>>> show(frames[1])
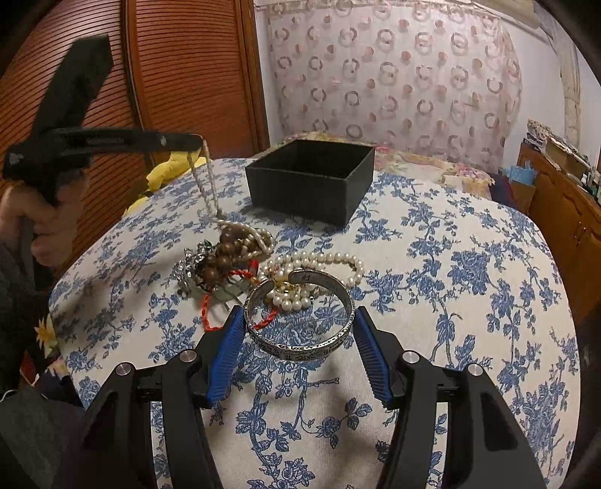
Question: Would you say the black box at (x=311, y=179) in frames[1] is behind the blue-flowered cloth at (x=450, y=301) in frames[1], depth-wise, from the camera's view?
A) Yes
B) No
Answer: A

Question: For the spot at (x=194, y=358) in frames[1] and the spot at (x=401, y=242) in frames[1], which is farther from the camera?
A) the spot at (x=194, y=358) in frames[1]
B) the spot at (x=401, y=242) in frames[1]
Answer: B

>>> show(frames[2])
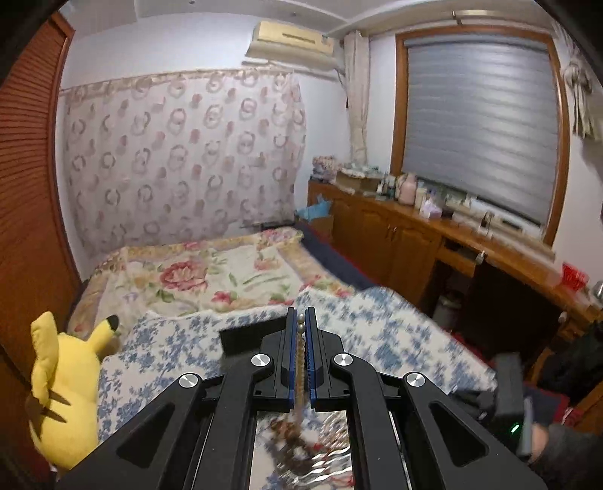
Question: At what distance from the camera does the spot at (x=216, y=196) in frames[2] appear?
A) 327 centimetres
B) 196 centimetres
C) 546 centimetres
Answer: B

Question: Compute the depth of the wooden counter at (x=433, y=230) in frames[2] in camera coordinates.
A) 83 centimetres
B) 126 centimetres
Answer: B

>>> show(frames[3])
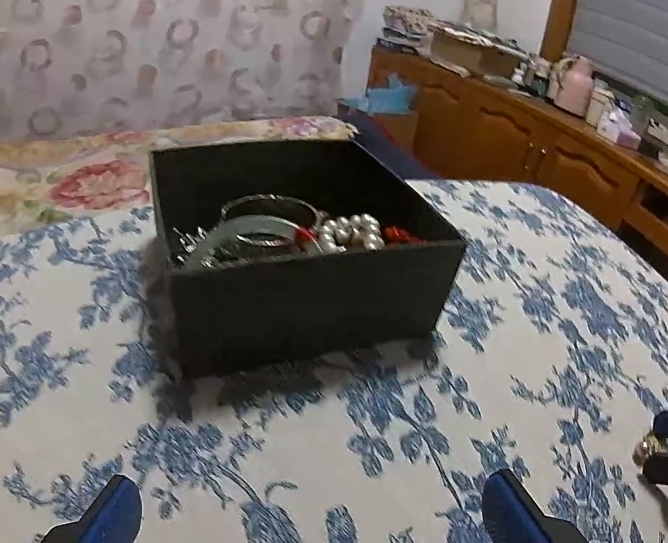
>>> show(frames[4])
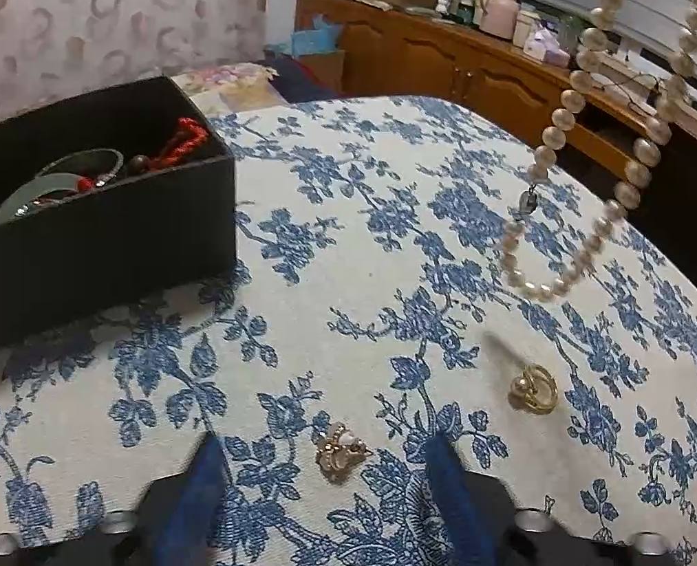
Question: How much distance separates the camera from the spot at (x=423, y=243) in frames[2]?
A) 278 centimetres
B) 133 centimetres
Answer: B

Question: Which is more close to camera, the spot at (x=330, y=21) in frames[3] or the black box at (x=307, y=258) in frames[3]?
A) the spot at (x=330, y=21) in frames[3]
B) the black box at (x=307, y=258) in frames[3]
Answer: B

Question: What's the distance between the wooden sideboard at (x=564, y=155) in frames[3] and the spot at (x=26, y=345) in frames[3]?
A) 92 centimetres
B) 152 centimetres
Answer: B

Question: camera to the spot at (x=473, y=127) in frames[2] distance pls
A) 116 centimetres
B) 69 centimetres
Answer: A

